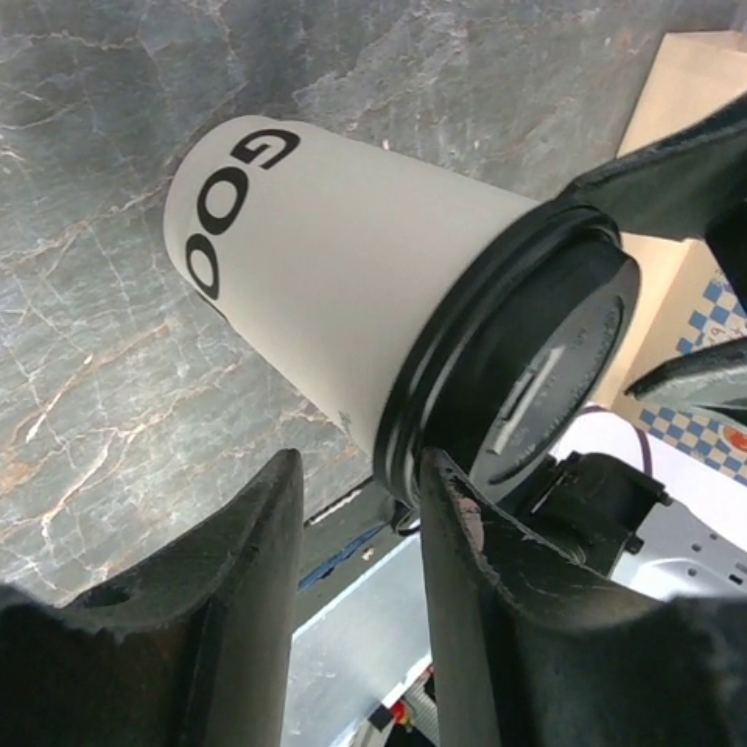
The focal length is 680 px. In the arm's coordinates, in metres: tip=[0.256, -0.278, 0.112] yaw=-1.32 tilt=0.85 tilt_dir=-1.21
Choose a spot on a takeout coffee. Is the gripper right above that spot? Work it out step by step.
Takeout coffee: pixel (350, 312)
Where the gripper would land: (95, 274)
Offset right in the image ≈ 0.019 m
Offset up in the image ≈ 0.020 m (measured parallel to the ground, though from here the point appears below the landing spot)
Image right, in the arm's axes = (cos(yaw), sin(yaw)) = (cos(-1.32), sin(-1.32)) = (0.248, -0.969)
Image up, in the arm's axes = (-sin(yaw), cos(yaw)) = (0.969, 0.248)
Move = offset right * image right + offset up * image up = 0.019 * (0.248, -0.969) + 0.020 * (0.969, 0.248) = (0.024, -0.013) m
Target = tip + move = (0.256, -0.278) + (0.024, -0.013) = (0.280, -0.291) m
Distance to move = sqrt(0.024^2 + (-0.013)^2) = 0.027 m
Lined up (within 0.02 m)? 0.027 >= 0.02, so no
